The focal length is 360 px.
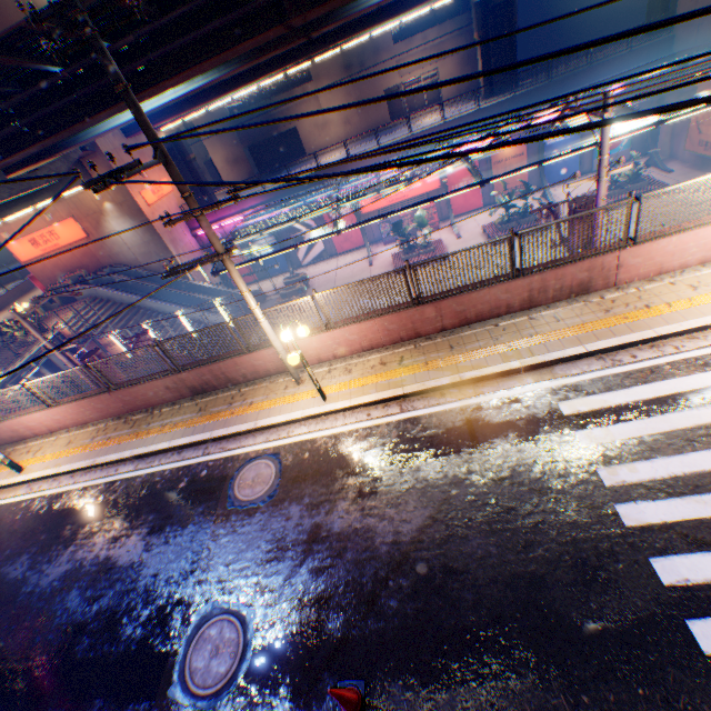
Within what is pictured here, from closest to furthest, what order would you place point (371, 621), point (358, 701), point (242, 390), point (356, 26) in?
point (358, 701)
point (371, 621)
point (242, 390)
point (356, 26)

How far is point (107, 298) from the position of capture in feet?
85.2

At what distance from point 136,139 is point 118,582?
31.6 meters

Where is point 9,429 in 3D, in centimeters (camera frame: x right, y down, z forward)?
(-1246, 266, 1280)

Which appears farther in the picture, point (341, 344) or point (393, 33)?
point (393, 33)

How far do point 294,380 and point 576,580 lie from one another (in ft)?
24.6

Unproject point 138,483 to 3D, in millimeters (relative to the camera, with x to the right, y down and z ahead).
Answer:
(-5933, 3505, 9711)

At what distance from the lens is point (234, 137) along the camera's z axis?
147ft

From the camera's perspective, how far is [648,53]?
23719mm

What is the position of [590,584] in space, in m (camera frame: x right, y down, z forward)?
(3.32, 3.24, 5.02)

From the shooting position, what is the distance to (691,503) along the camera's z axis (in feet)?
17.5

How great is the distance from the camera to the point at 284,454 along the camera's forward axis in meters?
8.74

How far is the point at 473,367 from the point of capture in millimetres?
8578

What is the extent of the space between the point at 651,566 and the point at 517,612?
197cm

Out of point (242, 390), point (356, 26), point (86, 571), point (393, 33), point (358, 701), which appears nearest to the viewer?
point (358, 701)

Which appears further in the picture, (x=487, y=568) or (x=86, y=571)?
(x=86, y=571)

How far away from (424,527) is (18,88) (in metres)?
17.1

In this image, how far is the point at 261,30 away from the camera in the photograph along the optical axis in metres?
10.3

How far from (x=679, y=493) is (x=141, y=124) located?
1081cm

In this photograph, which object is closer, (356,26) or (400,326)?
(400,326)

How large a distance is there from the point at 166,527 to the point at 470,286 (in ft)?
30.6

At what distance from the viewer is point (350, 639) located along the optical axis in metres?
5.46

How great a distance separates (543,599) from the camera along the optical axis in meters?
5.07
